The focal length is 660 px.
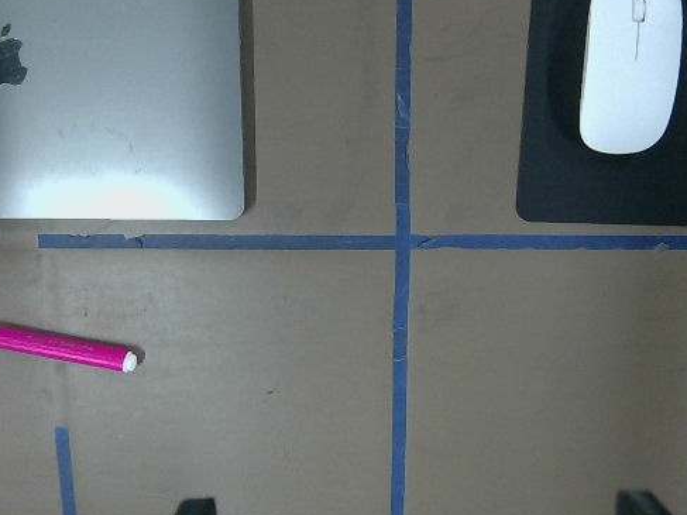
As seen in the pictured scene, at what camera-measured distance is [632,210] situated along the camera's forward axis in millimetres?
438

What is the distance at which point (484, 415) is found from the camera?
1.539 feet

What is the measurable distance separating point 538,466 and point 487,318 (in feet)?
0.395

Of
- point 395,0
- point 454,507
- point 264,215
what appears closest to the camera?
point 395,0

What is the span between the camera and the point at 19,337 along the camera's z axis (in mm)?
460

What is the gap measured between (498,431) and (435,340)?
83 millimetres

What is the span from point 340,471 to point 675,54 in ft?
1.178

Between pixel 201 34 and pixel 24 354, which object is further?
pixel 24 354

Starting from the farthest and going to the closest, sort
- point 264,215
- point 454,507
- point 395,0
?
1. point 454,507
2. point 264,215
3. point 395,0

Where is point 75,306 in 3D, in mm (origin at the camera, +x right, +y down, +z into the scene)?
(-188, 35, 465)

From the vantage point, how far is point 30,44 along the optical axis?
0.427 metres

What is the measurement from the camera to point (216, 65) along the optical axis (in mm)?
425

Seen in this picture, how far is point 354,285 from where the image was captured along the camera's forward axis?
0.455m

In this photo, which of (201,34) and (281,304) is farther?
(281,304)

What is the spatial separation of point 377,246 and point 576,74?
0.562 feet

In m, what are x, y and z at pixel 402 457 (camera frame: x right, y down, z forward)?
(0.043, 0.147, 0.477)

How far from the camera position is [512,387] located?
1.523ft

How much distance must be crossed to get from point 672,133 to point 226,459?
384mm

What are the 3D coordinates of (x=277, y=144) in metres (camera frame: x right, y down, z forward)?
(-0.044, -0.075, 0.439)

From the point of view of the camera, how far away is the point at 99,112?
433mm

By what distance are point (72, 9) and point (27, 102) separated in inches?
2.61

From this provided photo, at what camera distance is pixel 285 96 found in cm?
43.3
